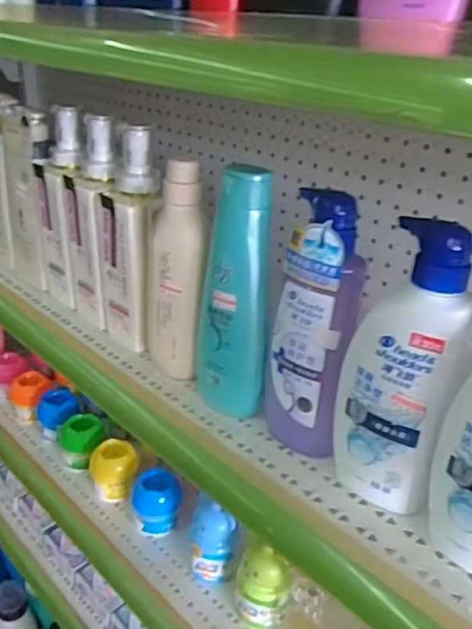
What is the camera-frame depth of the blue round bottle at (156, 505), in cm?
77.7
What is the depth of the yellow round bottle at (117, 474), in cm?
82.2
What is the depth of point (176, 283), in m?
0.53
